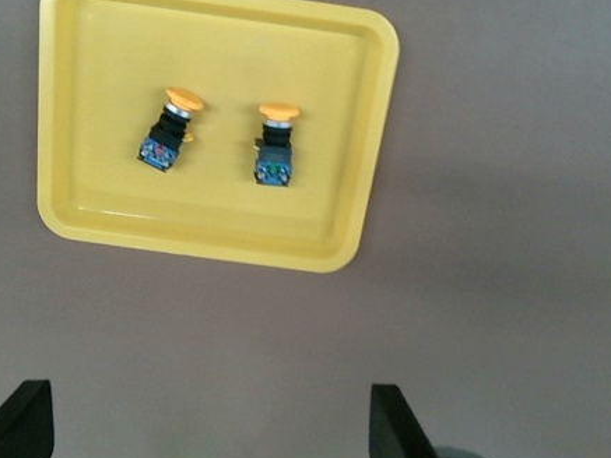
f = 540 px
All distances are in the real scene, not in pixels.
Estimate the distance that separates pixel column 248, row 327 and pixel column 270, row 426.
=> 140 mm
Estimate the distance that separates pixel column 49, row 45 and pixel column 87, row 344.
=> 336 mm
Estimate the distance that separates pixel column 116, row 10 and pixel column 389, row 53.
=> 261 mm
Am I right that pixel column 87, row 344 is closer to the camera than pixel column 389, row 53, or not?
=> No
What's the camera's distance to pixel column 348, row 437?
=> 682 mm
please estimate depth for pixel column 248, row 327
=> 619 mm
